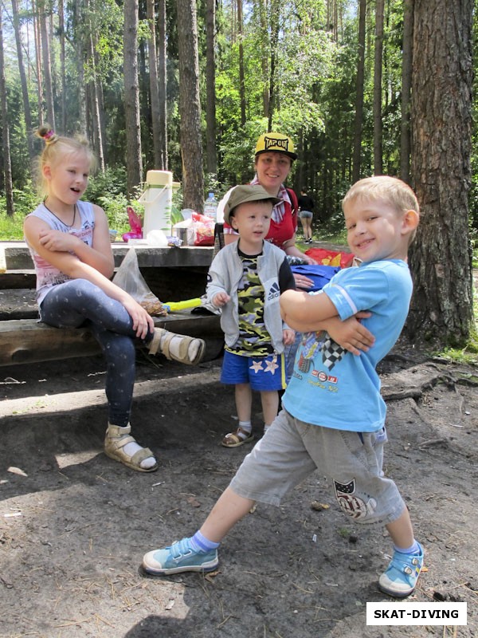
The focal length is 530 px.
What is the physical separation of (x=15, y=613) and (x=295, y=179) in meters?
33.5

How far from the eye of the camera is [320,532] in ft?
7.99

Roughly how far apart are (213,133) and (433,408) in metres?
14.0

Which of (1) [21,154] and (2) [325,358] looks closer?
(2) [325,358]

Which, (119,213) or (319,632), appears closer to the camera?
(319,632)

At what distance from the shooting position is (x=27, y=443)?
10.3ft

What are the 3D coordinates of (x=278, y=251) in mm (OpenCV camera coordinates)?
(242, -413, 3240)

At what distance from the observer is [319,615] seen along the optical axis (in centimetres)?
189

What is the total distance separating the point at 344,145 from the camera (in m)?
31.1

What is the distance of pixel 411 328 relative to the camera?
5133mm

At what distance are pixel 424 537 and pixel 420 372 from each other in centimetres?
236

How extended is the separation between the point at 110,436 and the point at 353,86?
30572 millimetres

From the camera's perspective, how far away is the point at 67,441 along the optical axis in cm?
322

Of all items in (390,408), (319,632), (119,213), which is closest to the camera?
(319,632)

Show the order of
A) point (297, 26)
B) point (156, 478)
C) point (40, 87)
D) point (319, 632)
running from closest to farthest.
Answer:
1. point (319, 632)
2. point (156, 478)
3. point (297, 26)
4. point (40, 87)

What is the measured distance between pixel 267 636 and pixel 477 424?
8.79 feet

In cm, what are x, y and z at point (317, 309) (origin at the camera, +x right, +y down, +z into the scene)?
(26, -3, 176)

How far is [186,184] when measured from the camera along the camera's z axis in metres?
10.2

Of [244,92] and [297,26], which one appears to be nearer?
[297,26]

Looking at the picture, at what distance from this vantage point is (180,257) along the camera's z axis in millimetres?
4262

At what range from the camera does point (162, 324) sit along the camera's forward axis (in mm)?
3490

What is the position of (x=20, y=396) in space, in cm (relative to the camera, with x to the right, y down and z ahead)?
(-171, 61, 412)

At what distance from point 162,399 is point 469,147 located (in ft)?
11.7
